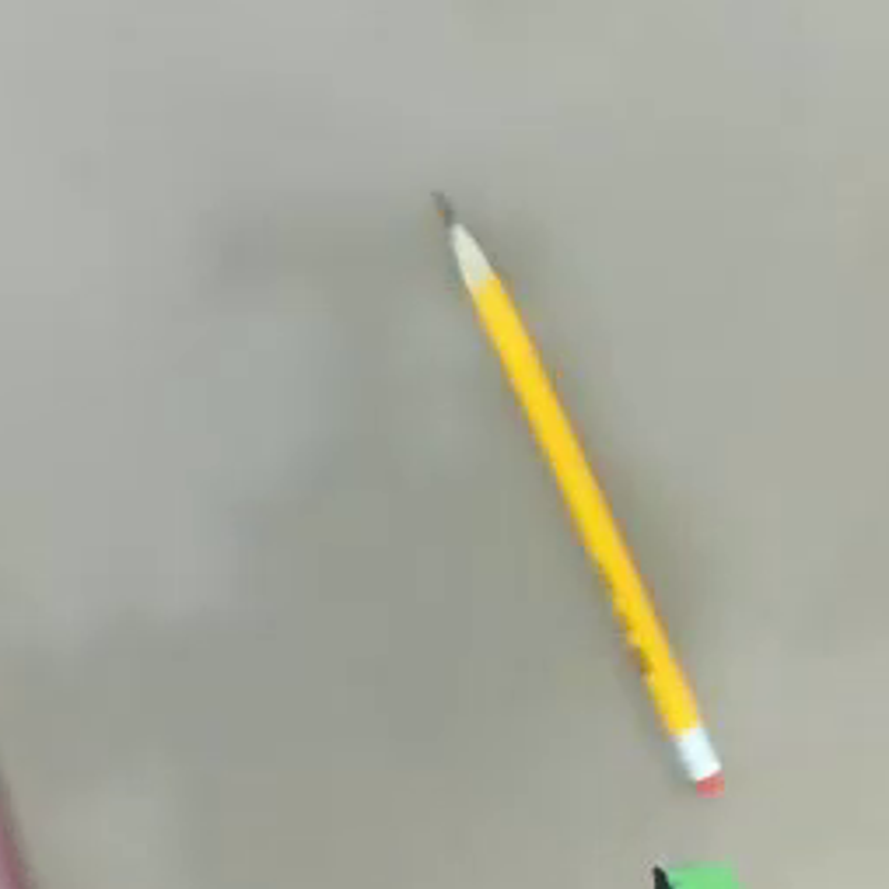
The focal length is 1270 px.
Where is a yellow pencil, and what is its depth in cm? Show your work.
Pixel: (537, 397)
Endpoints: (454, 212), (716, 793)
Apparent size = √((716 − 454)² + (793 − 212)²) = 637 px
Actual size ≈ 15.7 cm
Depth = focal length × actual size ÷ apparent size = 1270 × 15.7 ÷ 637 = 31.3 cm
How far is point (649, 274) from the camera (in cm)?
29.5
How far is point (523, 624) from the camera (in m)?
0.306
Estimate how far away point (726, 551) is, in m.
0.301
